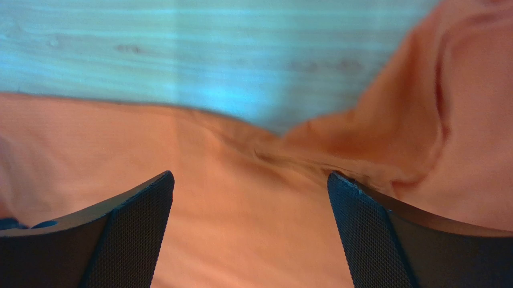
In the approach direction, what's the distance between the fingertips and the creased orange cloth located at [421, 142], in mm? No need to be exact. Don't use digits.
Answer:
Seven millimetres.
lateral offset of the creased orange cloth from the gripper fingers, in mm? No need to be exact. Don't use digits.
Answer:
Ninety-one millimetres to the right.
